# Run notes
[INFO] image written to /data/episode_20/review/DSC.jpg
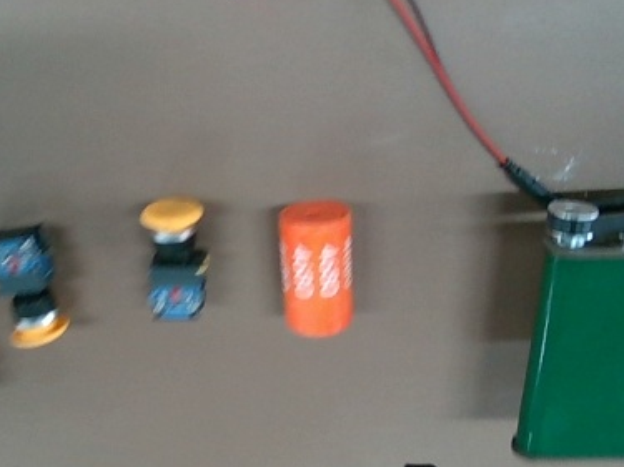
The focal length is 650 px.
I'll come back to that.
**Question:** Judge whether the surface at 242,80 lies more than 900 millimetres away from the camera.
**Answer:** no

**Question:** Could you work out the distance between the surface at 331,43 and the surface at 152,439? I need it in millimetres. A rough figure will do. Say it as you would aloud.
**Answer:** three hundred thirty-three millimetres

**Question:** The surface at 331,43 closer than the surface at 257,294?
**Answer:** yes

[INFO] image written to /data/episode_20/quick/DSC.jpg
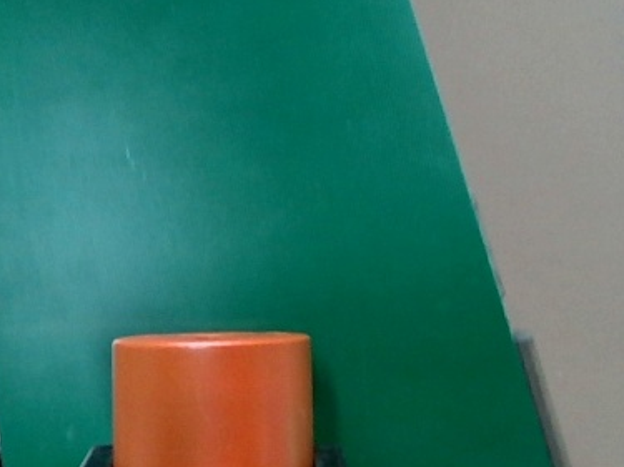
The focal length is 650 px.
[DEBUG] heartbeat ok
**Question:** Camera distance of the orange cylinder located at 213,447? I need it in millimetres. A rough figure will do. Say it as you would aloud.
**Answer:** one hundred twenty-three millimetres

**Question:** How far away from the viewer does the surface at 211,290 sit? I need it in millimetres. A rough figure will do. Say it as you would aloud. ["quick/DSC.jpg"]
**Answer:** one hundred eighty-five millimetres

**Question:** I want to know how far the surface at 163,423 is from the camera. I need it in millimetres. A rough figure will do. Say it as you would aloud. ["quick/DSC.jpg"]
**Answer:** one hundred twenty-four millimetres

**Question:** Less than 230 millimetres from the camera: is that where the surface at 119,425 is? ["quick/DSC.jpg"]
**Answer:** yes

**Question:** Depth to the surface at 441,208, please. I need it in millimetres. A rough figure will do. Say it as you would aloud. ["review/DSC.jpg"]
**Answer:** four hundred fifty-two millimetres

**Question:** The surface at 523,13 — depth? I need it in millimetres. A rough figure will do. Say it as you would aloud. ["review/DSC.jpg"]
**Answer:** four hundred six millimetres

